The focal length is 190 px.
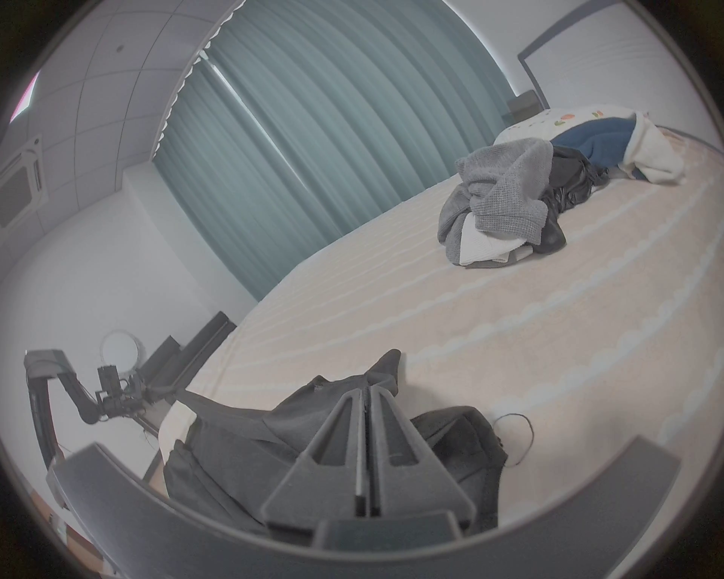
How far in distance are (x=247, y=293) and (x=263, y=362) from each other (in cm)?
223.3

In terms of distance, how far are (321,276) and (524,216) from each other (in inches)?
26.52

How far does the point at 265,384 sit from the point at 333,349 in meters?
0.18

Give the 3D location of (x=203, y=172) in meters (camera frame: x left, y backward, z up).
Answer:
(1.601, -1.445, 1.190)

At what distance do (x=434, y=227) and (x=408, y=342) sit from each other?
1.198ft

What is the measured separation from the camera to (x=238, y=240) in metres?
1.85

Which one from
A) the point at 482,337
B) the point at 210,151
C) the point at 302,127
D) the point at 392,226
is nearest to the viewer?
the point at 482,337

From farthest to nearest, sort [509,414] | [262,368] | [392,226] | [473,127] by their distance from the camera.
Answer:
[473,127]
[392,226]
[262,368]
[509,414]

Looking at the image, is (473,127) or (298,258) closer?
(473,127)

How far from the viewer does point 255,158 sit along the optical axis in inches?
52.40

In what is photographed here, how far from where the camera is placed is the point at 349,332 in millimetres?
321

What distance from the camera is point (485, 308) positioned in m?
0.19

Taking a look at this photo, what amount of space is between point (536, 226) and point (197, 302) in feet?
8.89

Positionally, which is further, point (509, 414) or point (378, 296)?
point (378, 296)

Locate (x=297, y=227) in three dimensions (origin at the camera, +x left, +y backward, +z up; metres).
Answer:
(0.573, -1.650, 0.555)

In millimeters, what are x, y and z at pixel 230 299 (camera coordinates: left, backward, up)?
(1619, -2129, -114)

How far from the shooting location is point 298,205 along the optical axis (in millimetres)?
1529

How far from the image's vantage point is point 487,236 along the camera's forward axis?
0.731ft

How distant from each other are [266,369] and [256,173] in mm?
1707

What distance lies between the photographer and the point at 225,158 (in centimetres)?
134.2

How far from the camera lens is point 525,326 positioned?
0.483ft

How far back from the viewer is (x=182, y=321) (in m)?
1.70

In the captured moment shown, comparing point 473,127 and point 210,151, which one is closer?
point 473,127
